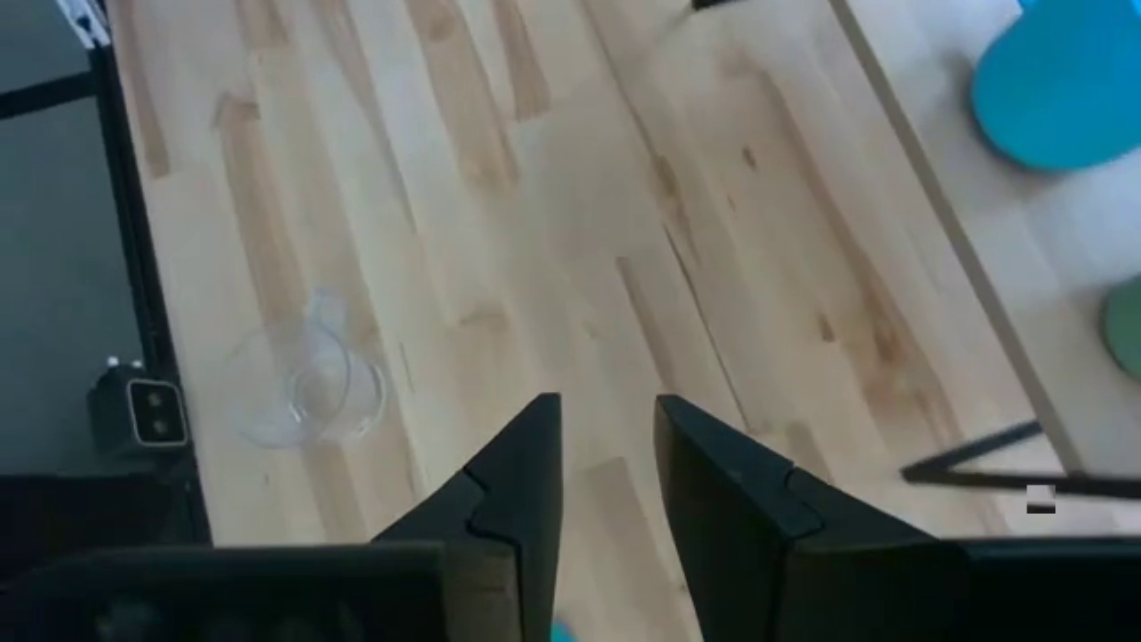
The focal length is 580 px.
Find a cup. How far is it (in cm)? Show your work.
Pixel: (303, 393)
Edge pixels: (228, 419), (357, 353)
Apparent size = √((357 − 228)² + (419 − 353)²) = 145 px
True size ≈ 9.8 cm
Depth = focal length × true size ÷ apparent size = 580 × 9.8 ÷ 145 = 39.2 cm
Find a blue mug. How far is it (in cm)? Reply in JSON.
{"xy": [1056, 88], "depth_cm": 24.6}
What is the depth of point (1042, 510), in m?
0.394
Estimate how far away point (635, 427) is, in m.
0.404
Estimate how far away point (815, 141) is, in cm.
45.7
